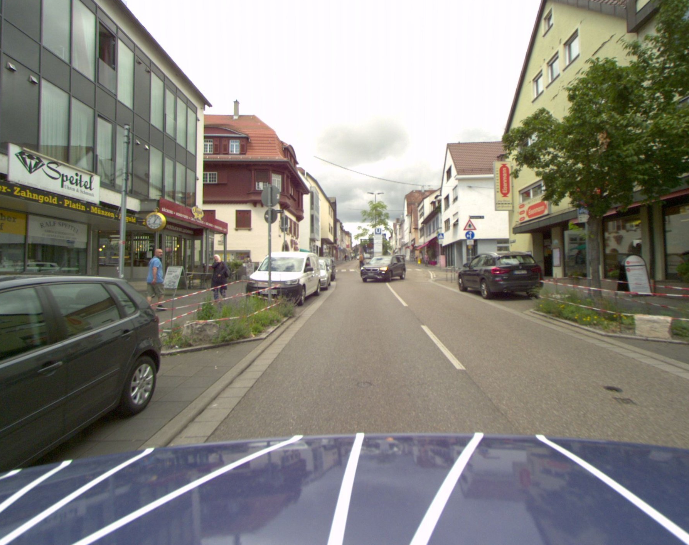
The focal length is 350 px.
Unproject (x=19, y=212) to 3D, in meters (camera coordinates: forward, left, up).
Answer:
(10.28, 9.06, 1.70)

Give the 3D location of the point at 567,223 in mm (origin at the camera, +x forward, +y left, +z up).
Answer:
(13554, -8995, 1958)

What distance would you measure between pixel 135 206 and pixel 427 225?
1816 inches

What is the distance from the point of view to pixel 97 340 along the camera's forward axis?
11.3 feet

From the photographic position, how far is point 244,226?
29685 mm

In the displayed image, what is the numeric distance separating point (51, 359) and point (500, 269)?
11498 millimetres

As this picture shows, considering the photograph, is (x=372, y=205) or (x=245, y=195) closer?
(x=245, y=195)

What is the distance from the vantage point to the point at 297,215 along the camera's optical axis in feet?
120

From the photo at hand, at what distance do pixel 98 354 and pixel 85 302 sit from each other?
0.51m

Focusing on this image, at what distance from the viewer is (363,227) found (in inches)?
1341

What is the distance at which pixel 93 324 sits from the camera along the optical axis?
11.3 feet

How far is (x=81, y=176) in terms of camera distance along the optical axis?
11175 millimetres

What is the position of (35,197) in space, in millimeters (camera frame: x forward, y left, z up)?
(9444, 7954, 1973)

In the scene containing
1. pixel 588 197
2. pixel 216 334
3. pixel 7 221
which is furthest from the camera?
pixel 7 221

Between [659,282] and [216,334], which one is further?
[659,282]

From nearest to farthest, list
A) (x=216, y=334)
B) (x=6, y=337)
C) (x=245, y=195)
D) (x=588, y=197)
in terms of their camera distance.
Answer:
(x=6, y=337) → (x=216, y=334) → (x=588, y=197) → (x=245, y=195)

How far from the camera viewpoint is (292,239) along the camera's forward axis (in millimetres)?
34393

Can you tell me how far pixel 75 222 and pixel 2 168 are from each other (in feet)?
9.74

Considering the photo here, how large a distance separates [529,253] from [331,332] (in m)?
15.2

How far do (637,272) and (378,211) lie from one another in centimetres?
2646

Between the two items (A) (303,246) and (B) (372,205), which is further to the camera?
(A) (303,246)

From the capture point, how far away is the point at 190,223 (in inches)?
709

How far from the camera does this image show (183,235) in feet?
62.8
